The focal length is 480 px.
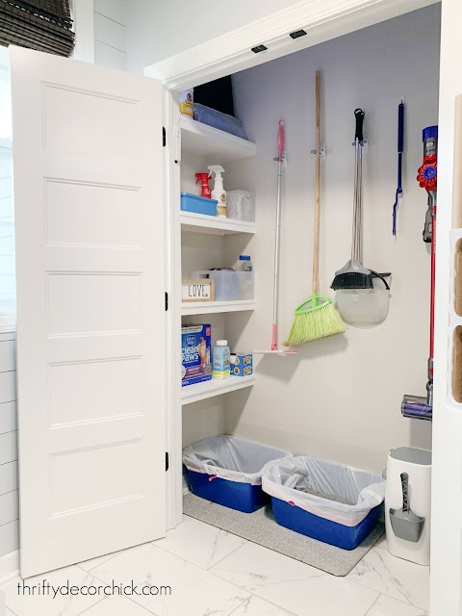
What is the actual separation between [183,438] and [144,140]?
156 centimetres

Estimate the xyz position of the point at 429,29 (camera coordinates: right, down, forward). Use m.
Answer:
(0.86, -1.20, 2.06)

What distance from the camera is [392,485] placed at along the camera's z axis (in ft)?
6.45

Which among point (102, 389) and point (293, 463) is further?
point (293, 463)

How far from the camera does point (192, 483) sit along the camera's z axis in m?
2.53

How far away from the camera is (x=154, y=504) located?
6.84ft

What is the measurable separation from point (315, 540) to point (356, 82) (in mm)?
2111

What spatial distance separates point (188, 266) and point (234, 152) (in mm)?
674

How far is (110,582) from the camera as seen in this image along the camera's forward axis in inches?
70.3

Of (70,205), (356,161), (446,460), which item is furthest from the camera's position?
(356,161)

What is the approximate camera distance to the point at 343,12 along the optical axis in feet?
5.12

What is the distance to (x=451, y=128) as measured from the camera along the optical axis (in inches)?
46.7

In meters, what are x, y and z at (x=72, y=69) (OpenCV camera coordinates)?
(-0.61, -0.91, 1.83)

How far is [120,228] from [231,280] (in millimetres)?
812

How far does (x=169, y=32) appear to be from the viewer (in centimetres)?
204

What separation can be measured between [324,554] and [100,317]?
4.37 ft

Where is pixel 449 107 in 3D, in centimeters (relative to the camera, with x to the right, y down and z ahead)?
(55, -50, 119)

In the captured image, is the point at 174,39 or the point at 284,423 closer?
the point at 174,39

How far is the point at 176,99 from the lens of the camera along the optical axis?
7.02 feet

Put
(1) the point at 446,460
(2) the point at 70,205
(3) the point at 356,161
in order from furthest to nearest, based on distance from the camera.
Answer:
(3) the point at 356,161
(2) the point at 70,205
(1) the point at 446,460

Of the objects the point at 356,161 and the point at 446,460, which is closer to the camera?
the point at 446,460

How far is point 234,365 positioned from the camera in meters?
2.65

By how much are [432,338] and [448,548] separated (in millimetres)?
951
